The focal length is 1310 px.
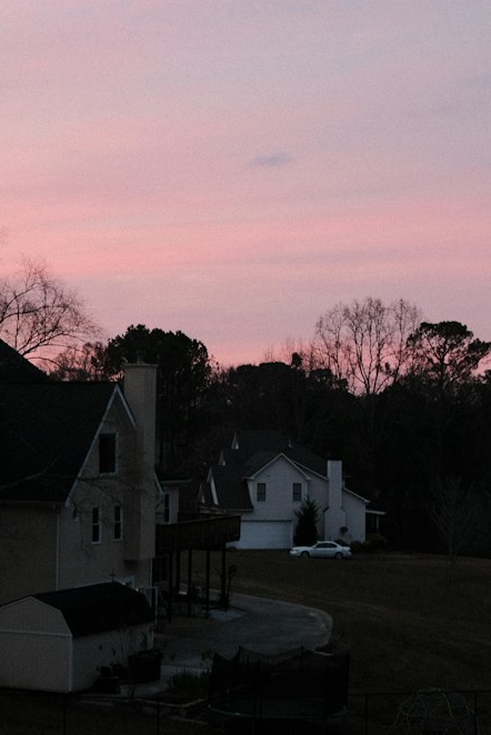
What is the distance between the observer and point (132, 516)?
43.1 metres

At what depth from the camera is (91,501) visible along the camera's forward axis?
133ft

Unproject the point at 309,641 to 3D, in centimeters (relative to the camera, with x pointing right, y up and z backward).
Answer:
(204, -875, -4150)

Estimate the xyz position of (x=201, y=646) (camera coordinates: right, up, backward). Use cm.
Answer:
(-136, -869, -4051)

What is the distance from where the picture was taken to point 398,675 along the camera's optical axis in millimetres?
38699

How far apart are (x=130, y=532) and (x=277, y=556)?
3327 centimetres

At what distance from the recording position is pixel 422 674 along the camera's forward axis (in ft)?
129

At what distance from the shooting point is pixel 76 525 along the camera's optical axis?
40.1 meters

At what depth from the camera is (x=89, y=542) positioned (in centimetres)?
4101

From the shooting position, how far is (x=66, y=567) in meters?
39.8

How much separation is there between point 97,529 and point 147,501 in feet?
7.68

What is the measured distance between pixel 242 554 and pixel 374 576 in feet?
45.4

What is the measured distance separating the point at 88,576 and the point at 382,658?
9.56 m

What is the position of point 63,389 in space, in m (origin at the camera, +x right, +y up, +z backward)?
(-5.91, -0.72, -42.78)

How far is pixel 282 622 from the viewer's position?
45770 mm

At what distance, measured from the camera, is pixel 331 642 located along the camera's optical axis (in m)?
41.5
